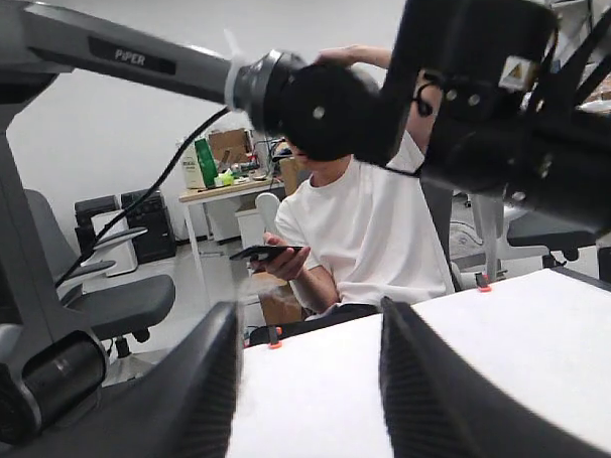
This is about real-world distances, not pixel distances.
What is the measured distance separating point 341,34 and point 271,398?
12.855 feet

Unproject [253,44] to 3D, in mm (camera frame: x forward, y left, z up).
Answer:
(3924, 422, 1498)

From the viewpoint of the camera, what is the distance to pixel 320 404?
1.775 feet

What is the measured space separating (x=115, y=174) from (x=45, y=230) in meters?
2.017

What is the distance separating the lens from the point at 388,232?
1.081 meters

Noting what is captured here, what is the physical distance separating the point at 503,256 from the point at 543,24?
6.058 ft

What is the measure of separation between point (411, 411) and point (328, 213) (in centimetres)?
101.6

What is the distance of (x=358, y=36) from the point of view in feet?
13.305

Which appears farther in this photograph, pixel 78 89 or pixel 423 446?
pixel 78 89

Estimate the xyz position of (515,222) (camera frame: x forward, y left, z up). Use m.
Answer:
(2.006, -0.861, 0.026)

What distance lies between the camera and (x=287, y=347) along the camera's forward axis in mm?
683

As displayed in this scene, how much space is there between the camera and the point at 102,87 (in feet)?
12.588

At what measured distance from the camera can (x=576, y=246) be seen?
1.821 m

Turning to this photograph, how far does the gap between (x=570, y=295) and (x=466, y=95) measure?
22.87 inches

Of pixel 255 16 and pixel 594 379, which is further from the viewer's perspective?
pixel 255 16

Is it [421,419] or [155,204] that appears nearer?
[421,419]

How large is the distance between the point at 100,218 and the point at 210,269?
115.0cm

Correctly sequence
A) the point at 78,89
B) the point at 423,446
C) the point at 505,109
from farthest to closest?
1. the point at 78,89
2. the point at 505,109
3. the point at 423,446

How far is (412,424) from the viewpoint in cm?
9.5

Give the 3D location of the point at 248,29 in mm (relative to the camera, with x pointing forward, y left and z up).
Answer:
(3892, 459, 1609)

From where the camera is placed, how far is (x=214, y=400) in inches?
3.52

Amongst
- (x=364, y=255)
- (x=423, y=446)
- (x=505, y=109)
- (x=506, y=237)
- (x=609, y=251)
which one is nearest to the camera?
(x=423, y=446)

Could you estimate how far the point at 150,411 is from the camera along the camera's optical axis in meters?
0.074
